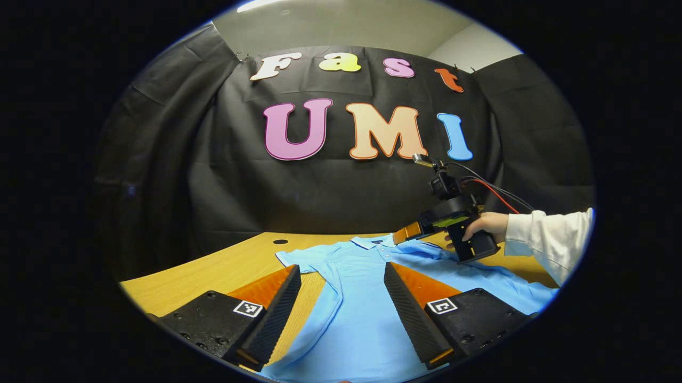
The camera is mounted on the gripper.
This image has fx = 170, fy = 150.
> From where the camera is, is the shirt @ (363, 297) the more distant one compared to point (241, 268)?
No.
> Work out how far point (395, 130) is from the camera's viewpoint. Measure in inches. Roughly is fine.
About 26in.
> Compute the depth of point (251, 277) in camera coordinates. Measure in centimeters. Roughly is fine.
About 27cm.
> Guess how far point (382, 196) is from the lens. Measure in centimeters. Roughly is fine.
About 67cm.
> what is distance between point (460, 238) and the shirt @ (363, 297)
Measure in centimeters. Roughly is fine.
About 21cm.
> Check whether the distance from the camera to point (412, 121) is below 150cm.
Yes.
